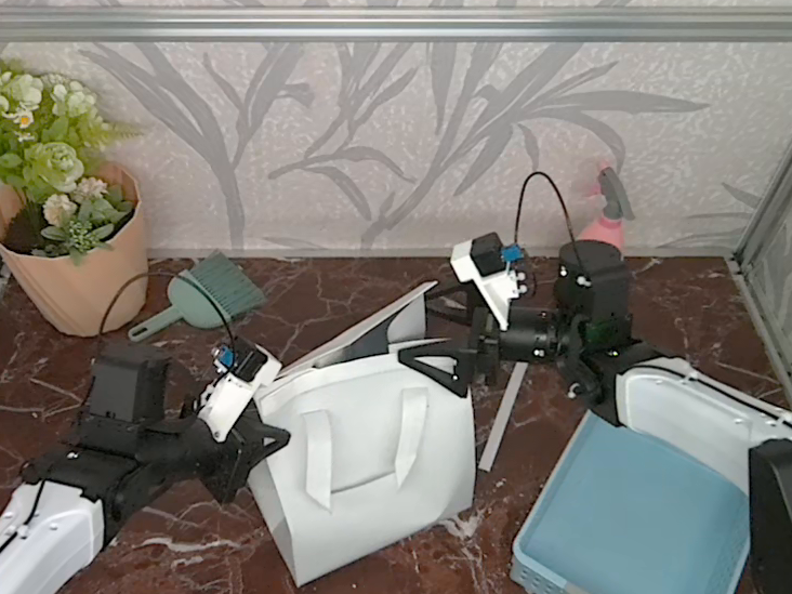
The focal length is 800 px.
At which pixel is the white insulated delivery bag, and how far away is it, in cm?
(375, 451), 84.7 cm
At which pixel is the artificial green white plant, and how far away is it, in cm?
(65, 208), 101.2 cm
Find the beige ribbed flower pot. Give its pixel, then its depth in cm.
(86, 293), 105.3 cm
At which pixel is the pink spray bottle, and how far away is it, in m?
(609, 231), 1.088 m
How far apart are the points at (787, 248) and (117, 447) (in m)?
1.034
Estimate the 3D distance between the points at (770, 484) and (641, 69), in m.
0.698
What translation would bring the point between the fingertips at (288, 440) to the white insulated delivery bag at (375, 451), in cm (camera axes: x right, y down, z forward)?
9.2, 1.5, 2.5
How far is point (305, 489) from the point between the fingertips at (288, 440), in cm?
5.3
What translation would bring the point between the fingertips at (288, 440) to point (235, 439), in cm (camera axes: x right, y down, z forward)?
-4.4, -1.4, -8.5
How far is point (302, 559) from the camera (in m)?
0.856
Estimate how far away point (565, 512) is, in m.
0.969
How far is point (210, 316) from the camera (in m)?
1.154
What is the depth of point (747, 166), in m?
1.159
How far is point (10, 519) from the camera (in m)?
0.552
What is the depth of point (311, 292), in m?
1.191
